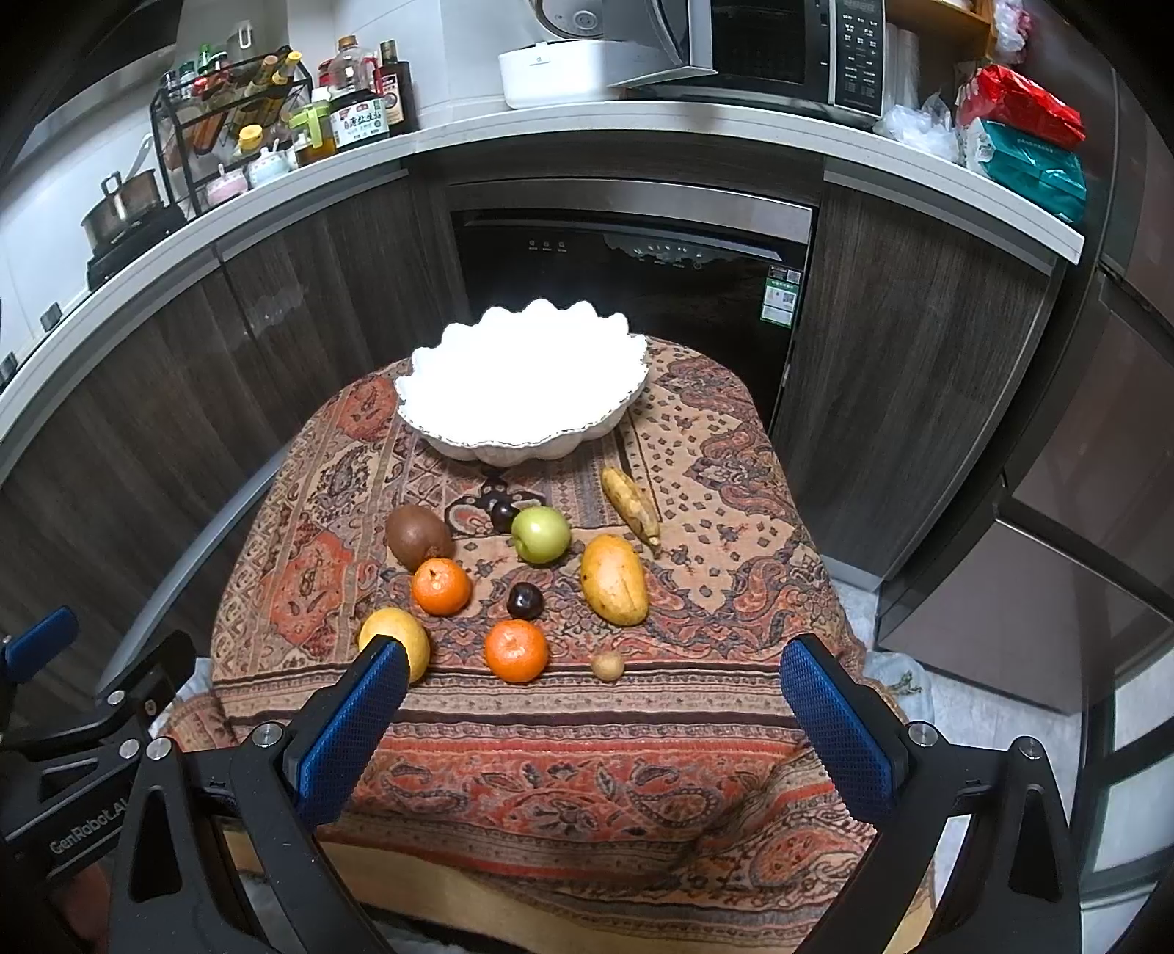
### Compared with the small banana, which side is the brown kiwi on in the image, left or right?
left

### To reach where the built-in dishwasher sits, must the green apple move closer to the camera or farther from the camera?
farther

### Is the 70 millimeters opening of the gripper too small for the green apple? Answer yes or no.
no

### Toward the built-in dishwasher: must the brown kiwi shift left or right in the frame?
right

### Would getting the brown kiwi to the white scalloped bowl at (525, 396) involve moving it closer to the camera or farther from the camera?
farther

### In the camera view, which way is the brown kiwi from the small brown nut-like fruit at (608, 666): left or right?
left

